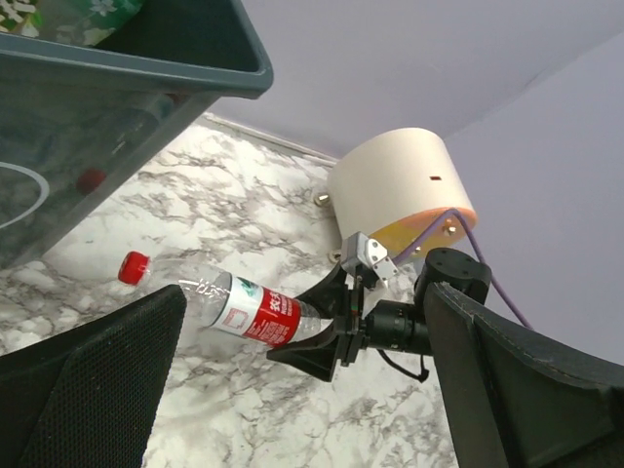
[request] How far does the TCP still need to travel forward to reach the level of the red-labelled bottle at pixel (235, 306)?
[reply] 14.2 cm or so.
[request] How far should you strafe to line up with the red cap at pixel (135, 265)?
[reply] 16.6 cm to the left or so.
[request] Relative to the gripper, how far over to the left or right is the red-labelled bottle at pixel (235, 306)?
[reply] Just about 8.1 cm to the left.
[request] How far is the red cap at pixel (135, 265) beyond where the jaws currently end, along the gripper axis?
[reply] 15.2 cm more.
